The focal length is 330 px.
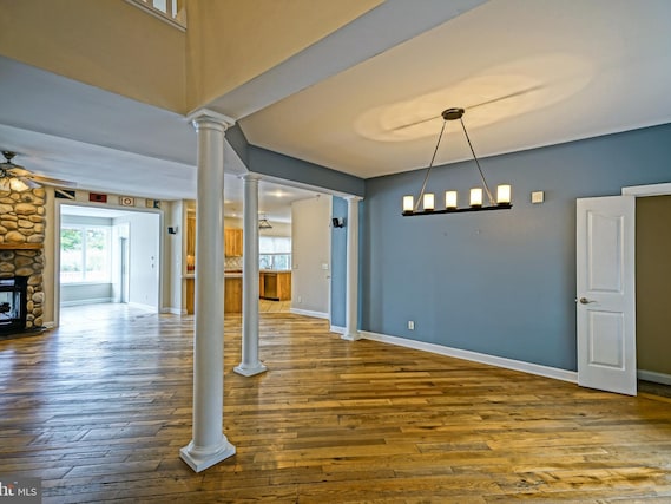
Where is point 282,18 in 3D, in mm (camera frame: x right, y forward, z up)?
(-273, 1693, 1206)

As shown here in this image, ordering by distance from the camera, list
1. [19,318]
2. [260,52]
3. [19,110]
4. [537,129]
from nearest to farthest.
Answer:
[260,52]
[19,110]
[537,129]
[19,318]

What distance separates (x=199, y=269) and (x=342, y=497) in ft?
5.66

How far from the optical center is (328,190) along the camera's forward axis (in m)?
5.05

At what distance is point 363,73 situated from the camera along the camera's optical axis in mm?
2388

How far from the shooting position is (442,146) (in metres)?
4.02

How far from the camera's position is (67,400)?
321 centimetres

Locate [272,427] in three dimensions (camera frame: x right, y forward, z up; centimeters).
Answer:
(-52, 275, -147)

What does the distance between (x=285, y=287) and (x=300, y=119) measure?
7.29 meters

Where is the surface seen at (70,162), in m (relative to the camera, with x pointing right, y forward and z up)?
(-3.78, 4.69, 1.28)

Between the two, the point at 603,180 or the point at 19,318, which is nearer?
the point at 603,180

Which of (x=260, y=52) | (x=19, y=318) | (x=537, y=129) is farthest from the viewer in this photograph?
(x=19, y=318)

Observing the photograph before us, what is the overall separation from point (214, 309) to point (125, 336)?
4488mm

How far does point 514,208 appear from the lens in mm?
4182

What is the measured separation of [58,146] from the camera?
13.1 ft

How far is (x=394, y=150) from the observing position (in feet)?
13.6

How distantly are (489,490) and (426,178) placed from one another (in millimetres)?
3508

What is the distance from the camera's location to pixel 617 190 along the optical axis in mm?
3534

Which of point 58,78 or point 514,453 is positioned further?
point 514,453

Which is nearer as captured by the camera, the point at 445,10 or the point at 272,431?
the point at 445,10

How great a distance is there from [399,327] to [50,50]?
493 centimetres

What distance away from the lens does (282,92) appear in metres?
2.07

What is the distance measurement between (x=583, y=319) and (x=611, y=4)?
309 cm
